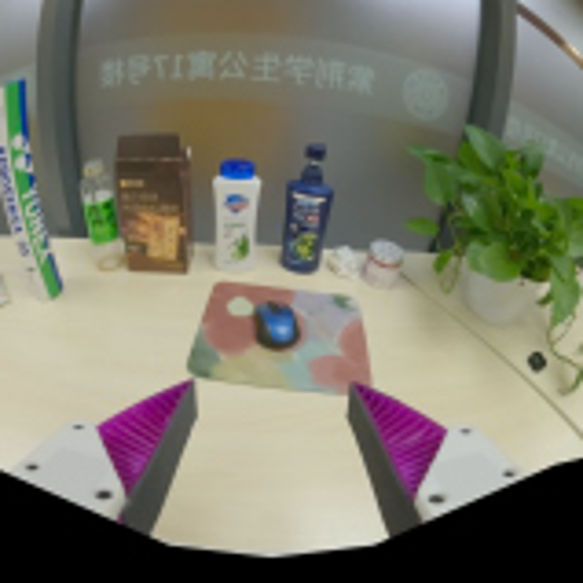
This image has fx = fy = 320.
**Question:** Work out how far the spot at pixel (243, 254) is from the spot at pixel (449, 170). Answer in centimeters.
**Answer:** ~40.0 centimeters

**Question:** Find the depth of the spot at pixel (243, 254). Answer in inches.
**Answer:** ~22.5 inches

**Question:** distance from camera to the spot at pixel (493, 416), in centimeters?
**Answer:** ~39.3 centimeters

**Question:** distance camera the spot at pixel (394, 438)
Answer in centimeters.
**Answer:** ~10.9 centimeters

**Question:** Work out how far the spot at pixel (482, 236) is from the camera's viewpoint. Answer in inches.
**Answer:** ~18.8 inches

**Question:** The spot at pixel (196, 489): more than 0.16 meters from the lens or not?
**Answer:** yes

